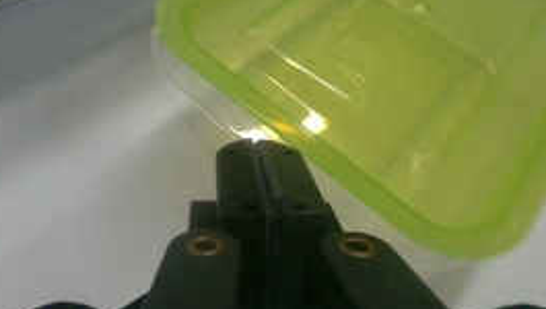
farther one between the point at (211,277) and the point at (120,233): point at (120,233)
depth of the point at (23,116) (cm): 14.7
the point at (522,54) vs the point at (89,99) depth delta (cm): 6.3
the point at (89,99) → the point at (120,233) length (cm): 5.3
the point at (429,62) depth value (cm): 20.6
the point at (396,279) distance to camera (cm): 7.1
